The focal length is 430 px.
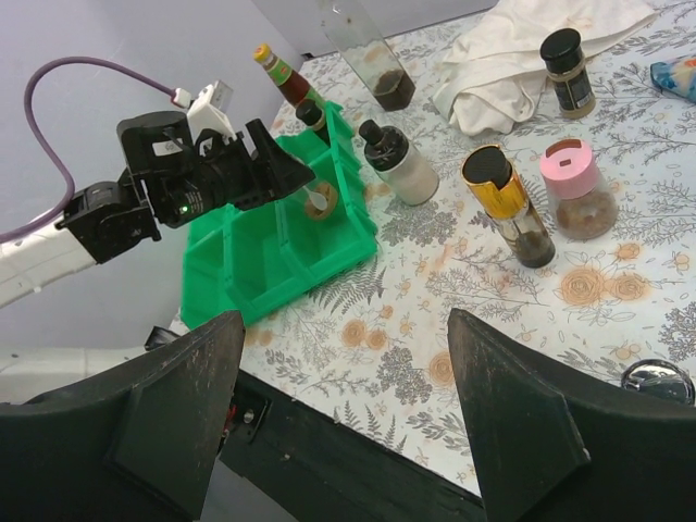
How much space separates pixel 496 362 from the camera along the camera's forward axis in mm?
102

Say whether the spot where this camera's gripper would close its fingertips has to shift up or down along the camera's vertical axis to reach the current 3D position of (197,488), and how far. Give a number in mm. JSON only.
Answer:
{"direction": "down", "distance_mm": 36}

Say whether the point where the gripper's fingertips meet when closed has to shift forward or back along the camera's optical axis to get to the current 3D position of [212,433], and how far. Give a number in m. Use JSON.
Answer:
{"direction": "back", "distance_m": 0.033}

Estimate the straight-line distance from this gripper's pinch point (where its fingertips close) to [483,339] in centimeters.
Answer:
5.2

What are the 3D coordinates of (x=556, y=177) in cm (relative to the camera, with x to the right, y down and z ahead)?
(19.3, -8.2, 39.4)

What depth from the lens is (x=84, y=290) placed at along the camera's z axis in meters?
0.796

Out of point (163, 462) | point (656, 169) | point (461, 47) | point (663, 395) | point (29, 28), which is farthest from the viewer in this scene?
point (29, 28)

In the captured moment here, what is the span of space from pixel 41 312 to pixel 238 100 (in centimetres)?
59.1

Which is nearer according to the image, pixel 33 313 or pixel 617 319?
pixel 617 319

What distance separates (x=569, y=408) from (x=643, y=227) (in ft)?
1.486

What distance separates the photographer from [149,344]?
2.943 ft

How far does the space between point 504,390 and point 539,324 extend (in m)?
0.394

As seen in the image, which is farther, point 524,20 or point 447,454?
point 524,20

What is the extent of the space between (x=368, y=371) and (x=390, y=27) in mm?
700

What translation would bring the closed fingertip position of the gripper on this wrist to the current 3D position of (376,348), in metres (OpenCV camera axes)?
(0.039, 0.089, 0.411)

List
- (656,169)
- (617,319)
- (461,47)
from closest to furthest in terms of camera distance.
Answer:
(617,319) → (656,169) → (461,47)

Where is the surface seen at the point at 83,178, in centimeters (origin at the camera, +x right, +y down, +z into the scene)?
(-48.4, -15.9, 77.3)

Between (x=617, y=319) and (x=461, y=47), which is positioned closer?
(x=617, y=319)

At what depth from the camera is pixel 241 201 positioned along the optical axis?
0.555 metres

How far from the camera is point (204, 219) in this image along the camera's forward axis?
34.08 inches

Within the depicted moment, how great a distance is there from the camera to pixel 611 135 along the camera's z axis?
1.620ft

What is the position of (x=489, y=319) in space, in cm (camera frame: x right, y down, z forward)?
(16.2, 6.1, 48.7)

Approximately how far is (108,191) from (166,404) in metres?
0.425

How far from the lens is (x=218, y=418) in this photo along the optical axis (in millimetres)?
121

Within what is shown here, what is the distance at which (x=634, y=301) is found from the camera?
40.9 centimetres

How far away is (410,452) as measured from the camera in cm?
47.5

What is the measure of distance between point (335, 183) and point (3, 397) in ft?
1.655
